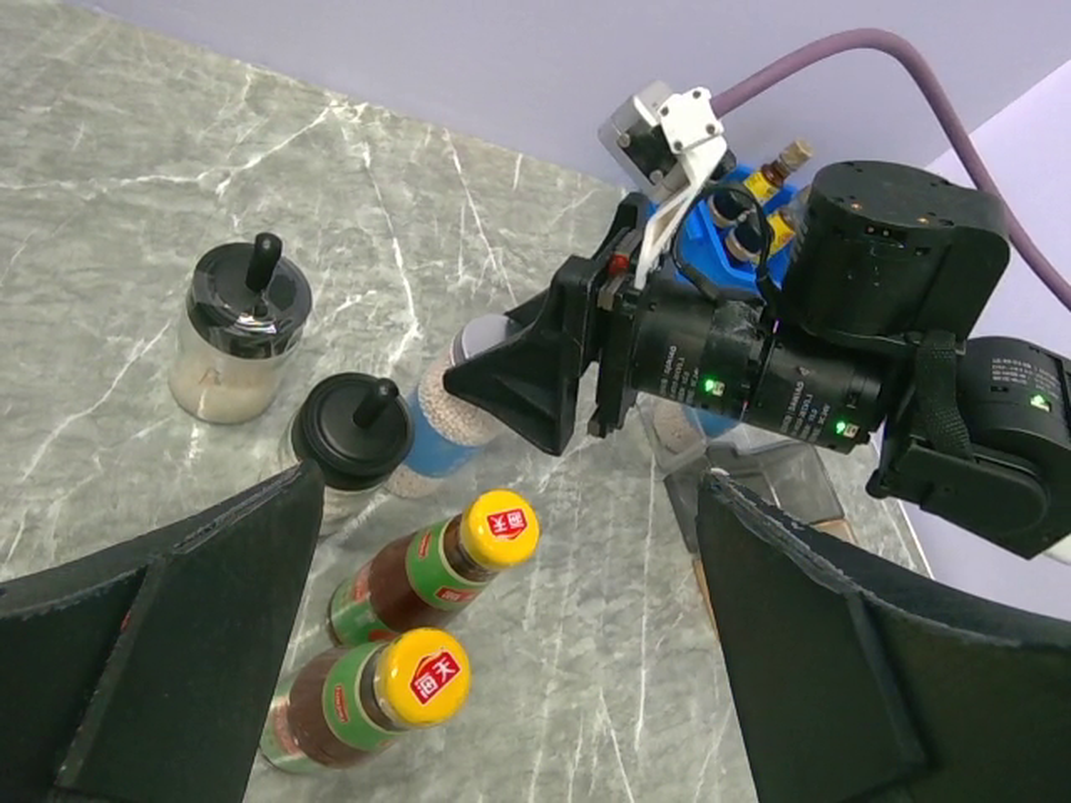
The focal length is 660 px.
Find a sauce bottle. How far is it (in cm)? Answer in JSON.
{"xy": [429, 572], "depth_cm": 29.7}
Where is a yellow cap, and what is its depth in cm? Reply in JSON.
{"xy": [422, 673], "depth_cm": 22.7}
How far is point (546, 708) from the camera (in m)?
0.448
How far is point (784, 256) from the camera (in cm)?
81.5
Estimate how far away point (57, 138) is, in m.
0.452
